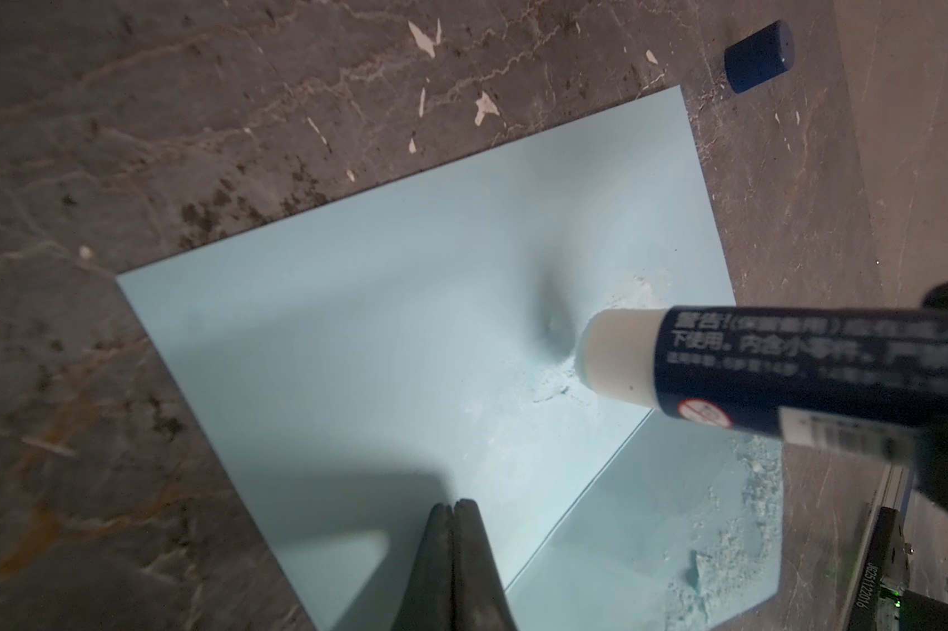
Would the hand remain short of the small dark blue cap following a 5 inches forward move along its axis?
yes
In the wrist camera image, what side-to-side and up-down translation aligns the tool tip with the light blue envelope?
left by 0.8 inches, up by 1.7 inches
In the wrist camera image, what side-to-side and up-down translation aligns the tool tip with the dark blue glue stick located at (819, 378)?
right by 2.5 inches, up by 2.0 inches
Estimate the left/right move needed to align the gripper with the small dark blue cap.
right by 6.7 inches
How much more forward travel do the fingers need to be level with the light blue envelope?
0.7 inches
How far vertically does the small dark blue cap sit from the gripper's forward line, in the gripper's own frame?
up by 4.5 inches
